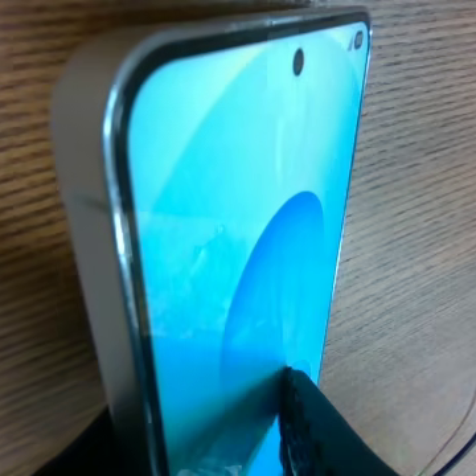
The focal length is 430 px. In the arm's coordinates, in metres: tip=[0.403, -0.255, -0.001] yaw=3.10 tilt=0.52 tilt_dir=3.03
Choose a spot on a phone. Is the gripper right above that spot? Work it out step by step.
Phone: at (205, 110)
Where the gripper would land: (221, 391)
Offset right in the picture ≈ -0.010 m
Offset up in the picture ≈ 0.064 m
Picture right, in the arm's axes = (cos(yaw), sin(yaw)) = (cos(3.10), sin(3.10)) = (-0.999, 0.042)
Picture up, in the arm's axes = (-sin(yaw), cos(yaw)) = (-0.042, -0.999)
Move = offset right × picture right + offset up × picture up = -0.010 × (-0.999, 0.042) + 0.064 × (-0.042, -0.999) = (0.007, -0.064) m
New position = tip + move = (0.403, -0.255) + (0.007, -0.064) = (0.410, -0.319) m
Length of the move = √(0.007² + (-0.064)²) = 0.064 m
Lined up (within 0.02 m)? 0.064 ≥ 0.02, so no
